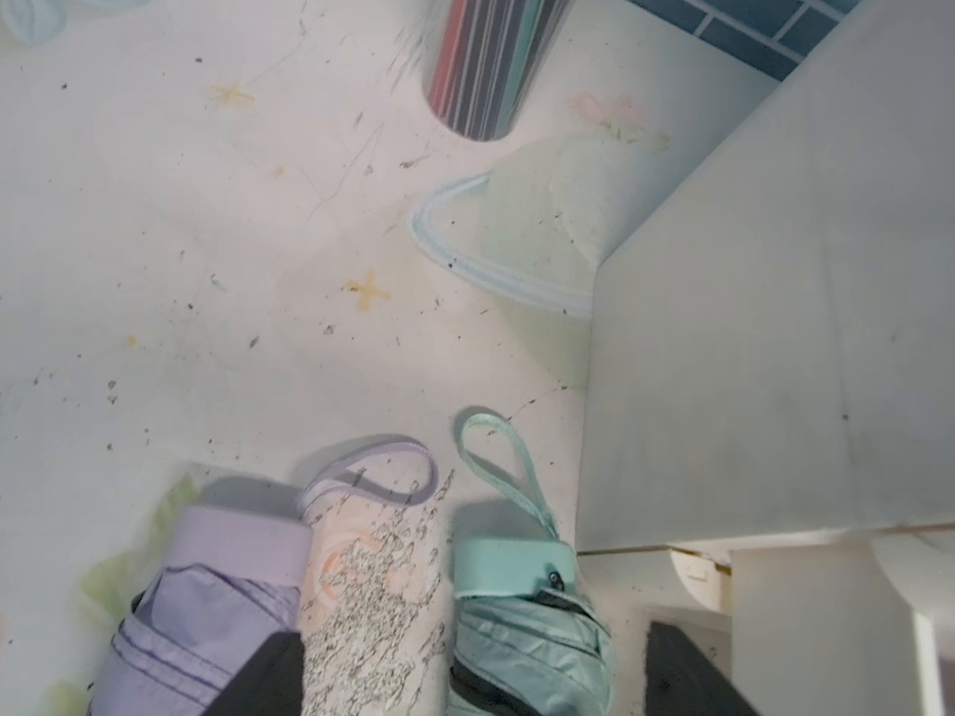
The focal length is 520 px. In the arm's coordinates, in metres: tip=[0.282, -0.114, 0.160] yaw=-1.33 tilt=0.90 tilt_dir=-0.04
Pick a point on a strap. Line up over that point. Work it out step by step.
Strap: pixel (332, 480)
Going straight down, the gripper lands at: (359, 595)
Gap right in the picture ≈ -0.017 m
Gap up in the picture ≈ 0.045 m
Picture right, in the arm's axes = (cos(yaw), sin(yaw)) = (cos(-1.33), sin(-1.33)) = (0.238, -0.971)
Picture up, in the arm's axes = (-sin(yaw), cos(yaw)) = (0.971, 0.238)
Move = gap right · picture right + gap up · picture up = -0.017 · (0.238, -0.971) + 0.045 · (0.971, 0.238) = (0.040, 0.027) m
Goal = tip + move = (0.282, -0.114) + (0.040, 0.027) = (0.322, -0.087) m
Length of the move = √(0.040² + 0.027²) = 0.048 m
Already lined up (within 0.02 m)? 0.048 ≥ 0.02, so no
